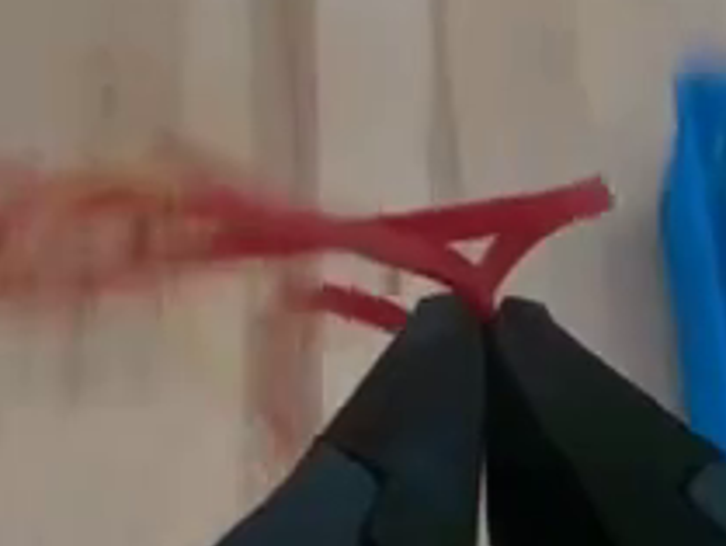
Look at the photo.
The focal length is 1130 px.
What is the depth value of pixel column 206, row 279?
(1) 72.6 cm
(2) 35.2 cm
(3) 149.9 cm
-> 2
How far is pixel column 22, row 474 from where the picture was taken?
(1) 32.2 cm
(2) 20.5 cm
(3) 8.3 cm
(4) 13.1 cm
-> 1
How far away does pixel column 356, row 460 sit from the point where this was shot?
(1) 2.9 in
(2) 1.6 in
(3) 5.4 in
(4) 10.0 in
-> 1
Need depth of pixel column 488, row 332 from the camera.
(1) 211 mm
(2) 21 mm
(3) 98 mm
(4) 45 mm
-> 3
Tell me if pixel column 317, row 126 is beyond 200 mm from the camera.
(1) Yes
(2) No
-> 1
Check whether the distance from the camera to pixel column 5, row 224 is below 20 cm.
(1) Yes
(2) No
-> 2
